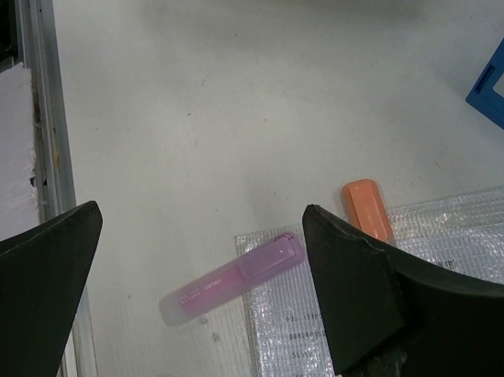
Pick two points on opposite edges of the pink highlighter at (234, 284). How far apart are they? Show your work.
Physical span ≈ 2.4 cm
Opposite edges: (224, 265), (240, 295)
Apparent span = √((240 - 224)² + (295 - 265)²) = 34 px
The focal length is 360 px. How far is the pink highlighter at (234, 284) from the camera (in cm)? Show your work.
Depth = focal length · physical span / apparent span = 360 · 2.4 / 34 = 25.4 cm
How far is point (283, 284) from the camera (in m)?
0.258
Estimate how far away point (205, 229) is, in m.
0.293
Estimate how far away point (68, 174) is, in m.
0.367
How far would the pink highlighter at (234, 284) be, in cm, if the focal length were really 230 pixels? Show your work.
Depth = focal length · physical span / apparent span = 230 · 2.4 / 34 = 16.2 cm
